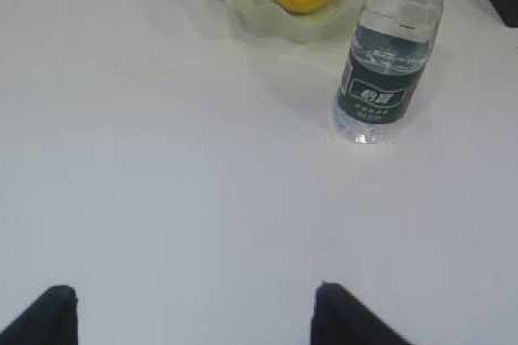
Prompt: Quick one: fingertip distance to the bottle near <396, 30>?
Response: 34.7 centimeters

